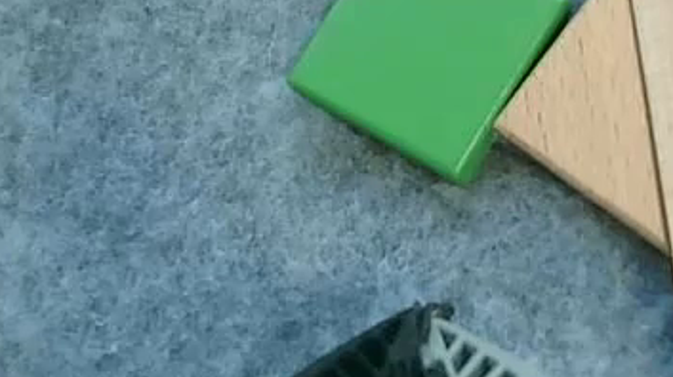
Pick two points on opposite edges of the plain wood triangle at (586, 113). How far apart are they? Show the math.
Actual size ≈ 2.4 cm
Opposite edges: (498, 128), (645, 104)
Apparent size = √((645 - 498)² + (128 - 104)²) = 149 px
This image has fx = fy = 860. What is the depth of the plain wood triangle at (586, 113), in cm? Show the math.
Depth = focal length · actual size / apparent size = 860 · 2.4 / 149 = 13.9 cm
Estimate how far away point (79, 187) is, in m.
0.17
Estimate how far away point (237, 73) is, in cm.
16.6
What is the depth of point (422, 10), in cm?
14.6
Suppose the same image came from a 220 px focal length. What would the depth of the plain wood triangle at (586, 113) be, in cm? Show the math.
Depth = focal length · actual size / apparent size = 220 · 2.4 / 149 = 3.5 cm
